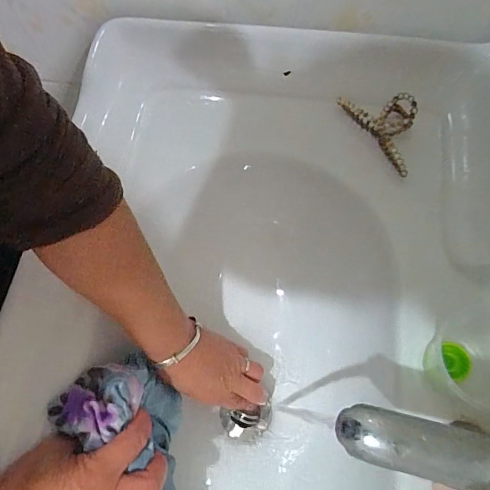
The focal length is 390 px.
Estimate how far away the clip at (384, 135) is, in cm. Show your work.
Opposite edges: (338, 97), (407, 176)
Actual span ≈ 10.6 cm
Span in pixels = √((407 − 338)² + (176 − 97)²) = 105 px
Distance from the camera = focal length × actual span / span in pixels = 390 × 10.6 / 105 = 39.4 cm
